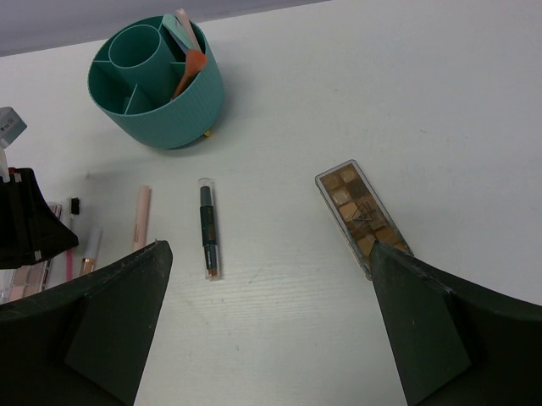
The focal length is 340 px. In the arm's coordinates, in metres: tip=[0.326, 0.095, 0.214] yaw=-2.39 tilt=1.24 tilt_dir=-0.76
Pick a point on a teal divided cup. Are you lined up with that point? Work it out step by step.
Teal divided cup: at (157, 85)
Spot straight below the gripper: (307, 297)
Offset right in the picture ≈ -0.154 m
Offset up in the picture ≈ 0.228 m
Picture right, in the arm's axes = (cos(yaw), sin(yaw)) = (cos(-2.39), sin(-2.39)) = (-0.731, -0.683)
Picture up, in the arm's axes = (-sin(yaw), cos(yaw)) = (0.683, -0.731)
Move = offset right × picture right + offset up × picture up = -0.154 × (-0.731, -0.683) + 0.228 × (0.683, -0.731) = (0.268, -0.061) m
New position = tip + move = (0.326, 0.095) + (0.268, -0.061) = (0.594, 0.034) m
Length of the move = √(0.268² + (-0.061)²) = 0.275 m
Lined up (within 0.02 m)? 0.275 ≥ 0.02, so no
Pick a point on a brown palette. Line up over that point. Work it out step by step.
Brown palette: at (360, 211)
Spot straight below the gripper: (307, 297)
Offset right in the picture ≈ 0.061 m
Offset up in the picture ≈ 0.089 m
Picture right, in the arm's axes = (cos(yaw), sin(yaw)) = (cos(-2.39), sin(-2.39)) = (-0.731, -0.683)
Picture up, in the arm's axes = (-sin(yaw), cos(yaw)) = (0.683, -0.731)
Move = offset right × picture right + offset up × picture up = 0.061 × (-0.731, -0.683) + 0.089 × (0.683, -0.731) = (0.016, -0.107) m
New position = tip + move = (0.326, 0.095) + (0.016, -0.107) = (0.342, -0.012) m
Length of the move = √(0.016² + (-0.107)²) = 0.108 m
Lined up to begin with (within 0.02 m)? 0.108 ≥ 0.02, so no
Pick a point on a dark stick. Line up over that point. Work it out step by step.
Dark stick: at (207, 227)
Spot straight below the gripper: (307, 297)
Offset right in the picture ≈ -0.111 m
Offset up in the picture ≈ 0.079 m
Picture right, in the arm's axes = (cos(yaw), sin(yaw)) = (cos(-2.39), sin(-2.39)) = (-0.731, -0.683)
Picture up, in the arm's axes = (-sin(yaw), cos(yaw)) = (0.683, -0.731)
Move = offset right × picture right + offset up × picture up = -0.111 × (-0.731, -0.683) + 0.079 × (0.683, -0.731) = (0.135, 0.018) m
New position = tip + move = (0.326, 0.095) + (0.135, 0.018) = (0.461, 0.113) m
Length of the move = √(0.135² + 0.018²) = 0.136 m
Lined up to begin with (within 0.02 m)? 0.136 ≥ 0.02, so no
